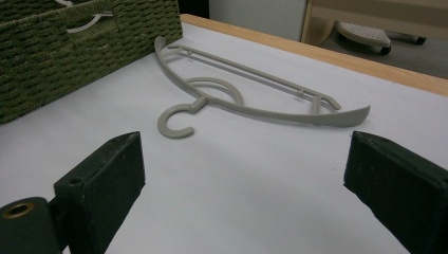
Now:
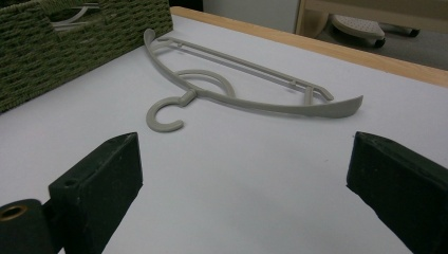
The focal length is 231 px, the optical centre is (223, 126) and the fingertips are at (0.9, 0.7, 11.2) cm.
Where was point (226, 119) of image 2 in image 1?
[235, 127]
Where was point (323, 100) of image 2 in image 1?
[331, 109]
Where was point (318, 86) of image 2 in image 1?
[326, 95]
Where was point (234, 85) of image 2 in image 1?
[243, 93]
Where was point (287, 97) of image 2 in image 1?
[295, 106]
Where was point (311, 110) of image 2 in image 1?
[318, 119]
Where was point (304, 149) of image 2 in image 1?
[312, 157]
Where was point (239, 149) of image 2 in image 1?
[248, 156]
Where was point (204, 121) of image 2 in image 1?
[214, 128]
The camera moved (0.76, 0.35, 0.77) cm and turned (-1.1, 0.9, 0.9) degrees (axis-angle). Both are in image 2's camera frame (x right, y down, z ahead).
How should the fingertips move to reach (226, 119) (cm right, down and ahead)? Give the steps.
Same point in image 1: (235, 127)
Lens distortion: small
With the camera's turn undone = (235, 127) rotated by (1.1, -0.9, -0.9) degrees = (231, 122)
Shift in x = 231 − 226 = 5 px, too small to triangulate
Depth by eye ≈ 30.4 cm
Right of the camera = (x − centre x) × depth ÷ focal length = (226 − 223) × 30.4 ÷ 231 = 0.4 cm
Down from the camera = (y − centre y) × depth ÷ focal length = (119 − 126) × 30.4 ÷ 231 = -0.9 cm
From the fingertips = (right, down, depth) − fingertips = (0.4, -0.9, 30.4) − (0.9, 0.7, 11.2) = (-0.5, -1.6, 19.2) cm
Between the fingers? no
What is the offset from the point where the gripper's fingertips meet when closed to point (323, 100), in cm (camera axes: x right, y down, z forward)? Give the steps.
Same point in image 1: (331, 109)
Lens distortion: small
With the camera's turn undone = (331, 109) rotated by (1.1, -0.9, -0.9) degrees = (326, 103)
Shift in x = 326 − 323 = 3 px, too small to triangulate
Depth by eye ≈ 32.0 cm
Right of the camera ≈ 14.0 cm
Down from the camera ≈ -3.7 cm
From the fingertips = (right, down, depth) − fingertips = (14.0, -3.7, 32.0) − (0.9, 0.7, 11.2) = (13.1, -4.4, 20.8) cm
Between the fingers? no
